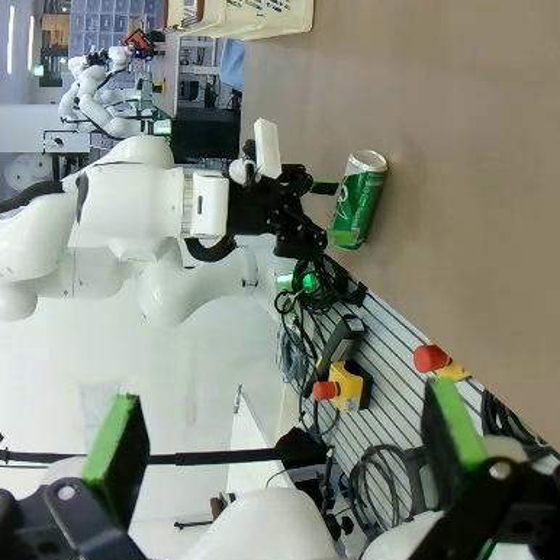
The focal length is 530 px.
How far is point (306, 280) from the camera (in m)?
1.097
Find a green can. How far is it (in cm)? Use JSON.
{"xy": [364, 177], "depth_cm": 66.2}
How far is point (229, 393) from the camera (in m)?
2.191
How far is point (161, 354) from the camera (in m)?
2.076
